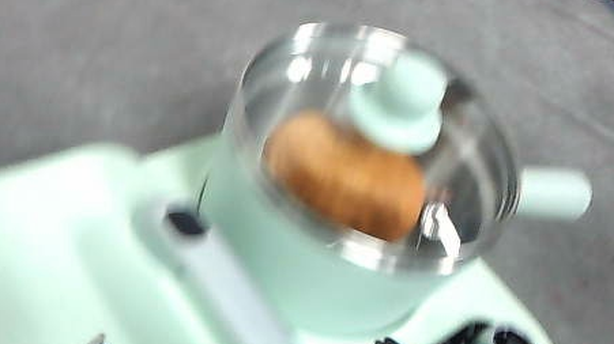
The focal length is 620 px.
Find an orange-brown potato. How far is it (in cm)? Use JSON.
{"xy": [365, 188], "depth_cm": 31.6}
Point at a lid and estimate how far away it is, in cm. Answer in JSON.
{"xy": [372, 144], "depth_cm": 31.9}
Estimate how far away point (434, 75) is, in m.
0.301
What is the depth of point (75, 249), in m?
0.305
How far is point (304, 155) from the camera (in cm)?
32.1
